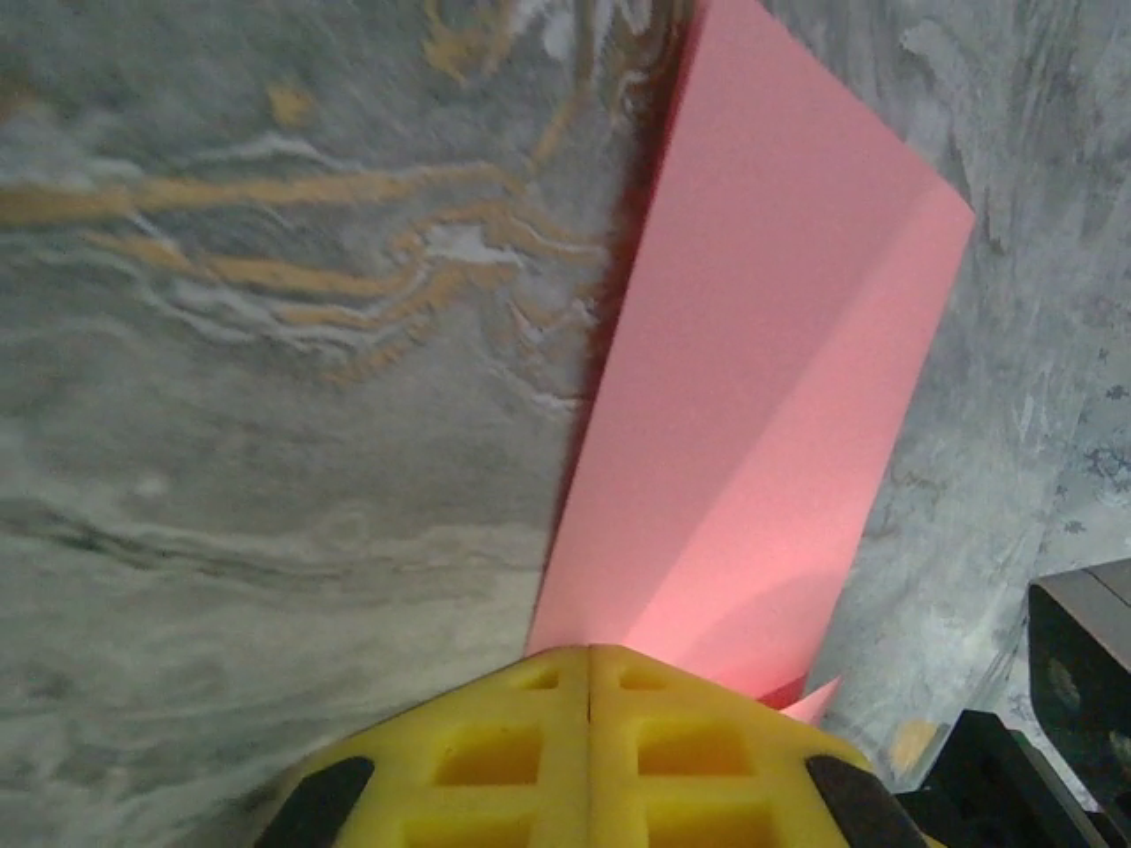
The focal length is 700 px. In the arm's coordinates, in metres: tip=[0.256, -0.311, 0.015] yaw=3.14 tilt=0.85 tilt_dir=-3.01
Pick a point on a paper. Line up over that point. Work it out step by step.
Paper: pixel (803, 246)
Spot straight below the gripper: (572, 678)
Offset right in the picture ≈ 0.051 m
Offset up in the picture ≈ 0.053 m
Picture right, in the arm's axes = (cos(yaw), sin(yaw)) = (cos(3.14), sin(3.14)) = (-1.000, 0.002)
Picture up, in the arm's axes = (-sin(yaw), cos(yaw)) = (-0.002, -1.000)
Move = offset right * picture right + offset up * picture up = 0.051 * (-1.000, 0.002) + 0.053 * (-0.002, -1.000) = (-0.051, -0.053) m
Goal = tip + move = (0.256, -0.311) + (-0.051, -0.053) = (0.205, -0.364) m
Length of the move = sqrt((-0.051)^2 + (-0.053)^2) = 0.074 m
Already lined up (within 0.02 m)? 0.074 >= 0.02, so no
